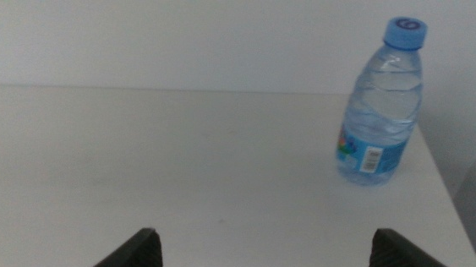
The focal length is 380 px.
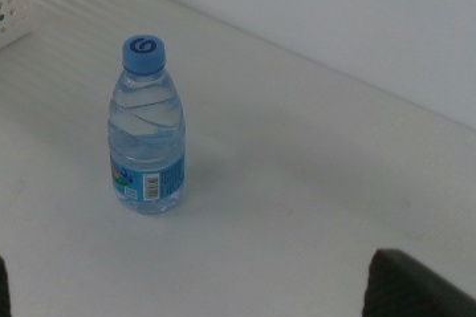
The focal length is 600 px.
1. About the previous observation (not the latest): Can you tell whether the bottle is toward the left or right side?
Right.
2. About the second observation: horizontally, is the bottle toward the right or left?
Left.
